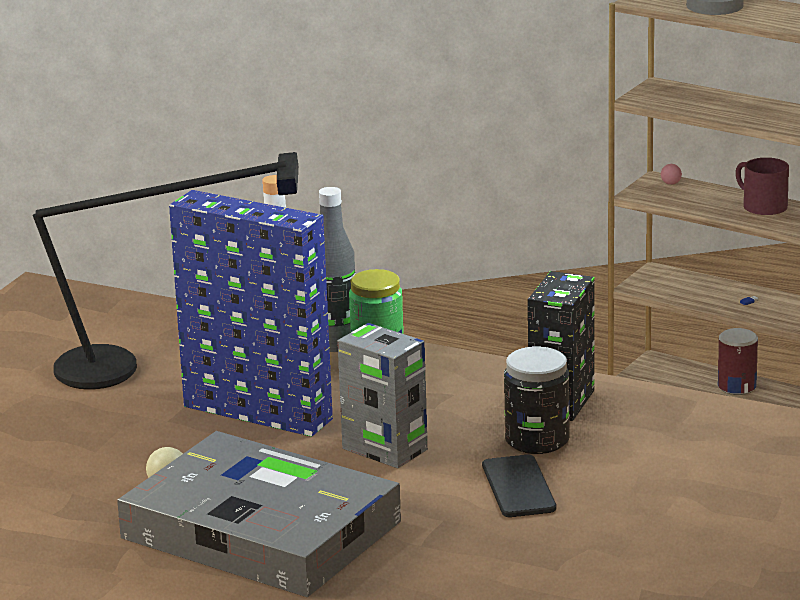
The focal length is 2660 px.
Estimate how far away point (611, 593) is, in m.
3.105
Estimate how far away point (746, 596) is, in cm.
309.0
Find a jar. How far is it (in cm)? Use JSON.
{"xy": [536, 400], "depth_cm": 337.8}
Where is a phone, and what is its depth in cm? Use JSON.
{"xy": [519, 486], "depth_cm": 332.5}
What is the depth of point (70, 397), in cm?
360.2
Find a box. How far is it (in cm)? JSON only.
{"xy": [260, 512], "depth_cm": 319.1}
